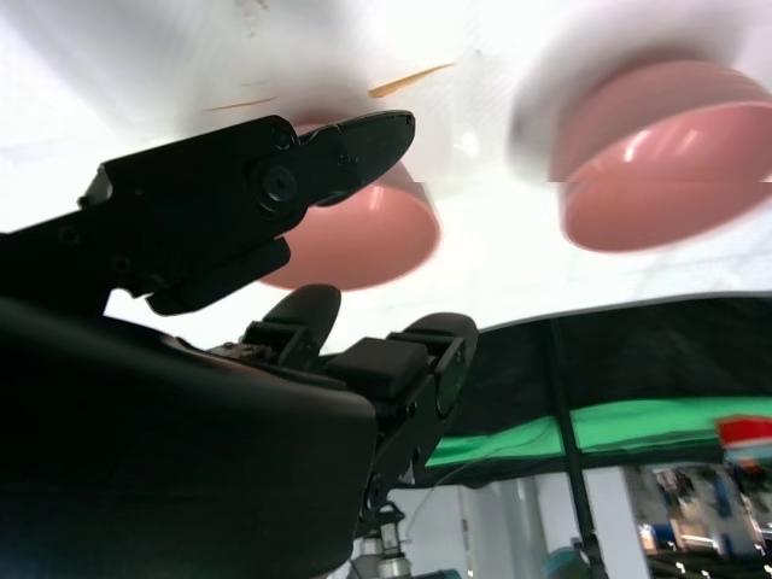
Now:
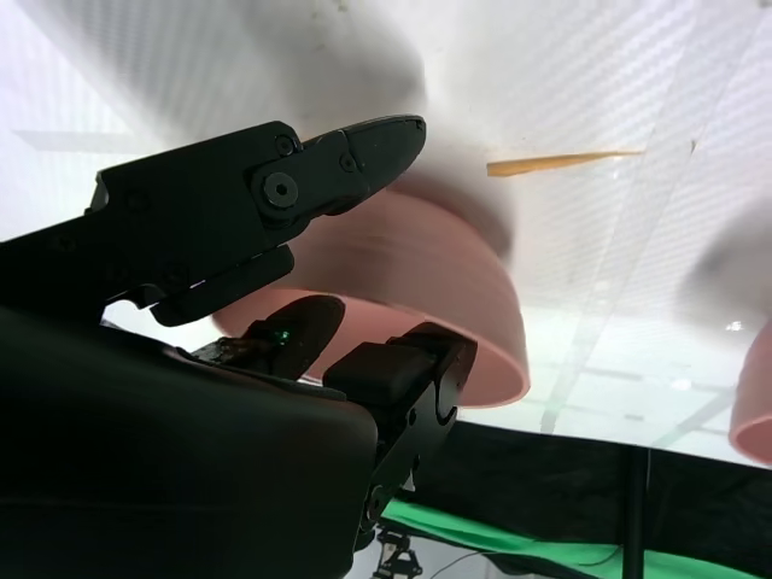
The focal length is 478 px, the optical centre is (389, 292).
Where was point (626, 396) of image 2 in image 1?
[510, 263]
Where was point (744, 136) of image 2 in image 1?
[500, 42]
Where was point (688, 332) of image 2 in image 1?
[526, 188]
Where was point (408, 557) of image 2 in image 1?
[390, 508]
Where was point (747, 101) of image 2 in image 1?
[493, 22]
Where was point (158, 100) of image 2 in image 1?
[140, 92]
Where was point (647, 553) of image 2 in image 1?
[571, 413]
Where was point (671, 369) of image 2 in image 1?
[528, 225]
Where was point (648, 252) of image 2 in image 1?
[480, 131]
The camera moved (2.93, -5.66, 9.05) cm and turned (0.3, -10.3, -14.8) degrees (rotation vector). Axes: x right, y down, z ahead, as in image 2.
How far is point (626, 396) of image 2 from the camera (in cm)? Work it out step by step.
Match in image 1: (510, 263)
Lens distortion: small
Without the rotation = (510, 263) rotated by (-0.3, 10.3, 14.8) degrees = (609, 309)
Parallax in y = 309 - 396 = -87 px
Pixels from centre = 309 - 292 = 17 px
Depth = (focal length * move down - pixels from centre * move ahead) / parallax = (478 * (-5.66) - 17 * 9.05) / (-87) = (-2705.48 - 153.85) / (-87) = -2859.33 / (-87) = 32.9 cm
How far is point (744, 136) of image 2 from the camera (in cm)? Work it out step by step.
Match in image 1: (500, 42)
Lens distortion: small
Without the rotation = (500, 42) rotated by (-0.3, 10.3, 14.8) degrees = (660, 78)
Parallax in x = 660 - 744 = -84 px
Pixels from centre = 660 - 389 = 271 px
Depth = (focal length * move right - pixels from centre * move ahead) / parallax = (478 * 2.93 - 271 * 9.05) / (-84) = (1400.54 - 2452.55) / (-84) = -1052.01 / (-84) = 12.5 cm
